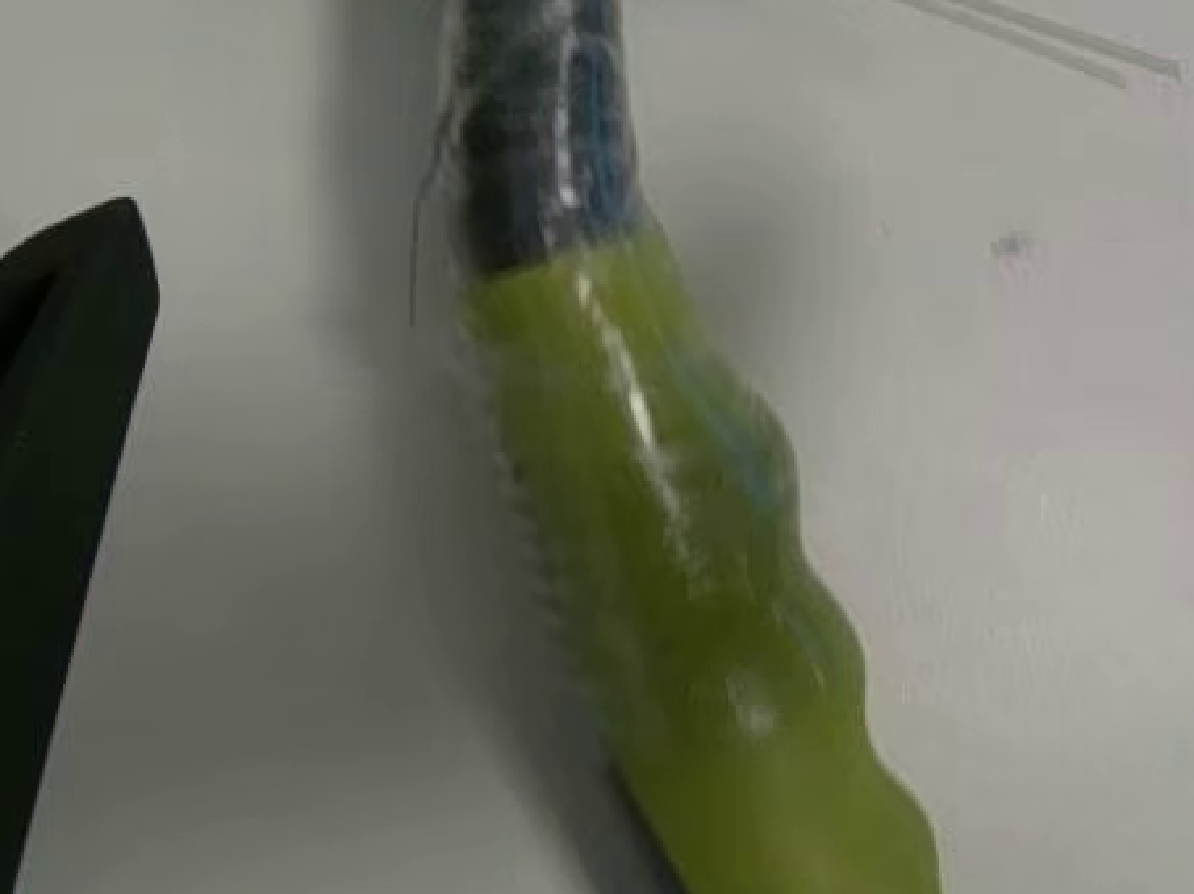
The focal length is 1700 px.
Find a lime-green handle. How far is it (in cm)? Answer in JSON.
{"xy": [645, 445], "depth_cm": 15.9}
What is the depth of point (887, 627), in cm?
19.3
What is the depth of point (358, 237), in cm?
18.5
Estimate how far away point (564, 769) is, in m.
0.187
